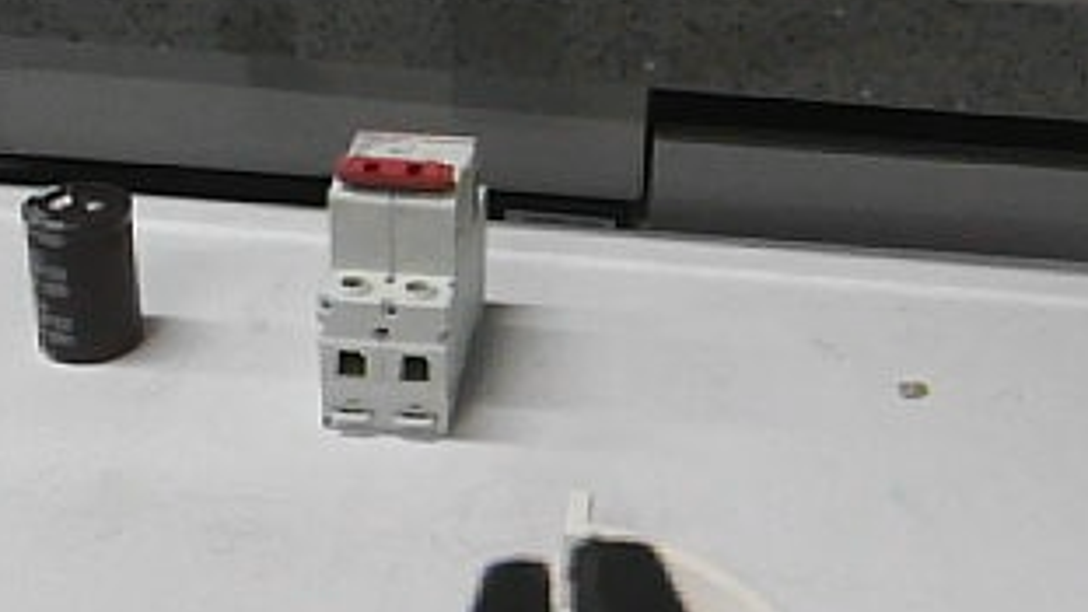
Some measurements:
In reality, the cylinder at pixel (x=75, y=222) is 28 mm wide.
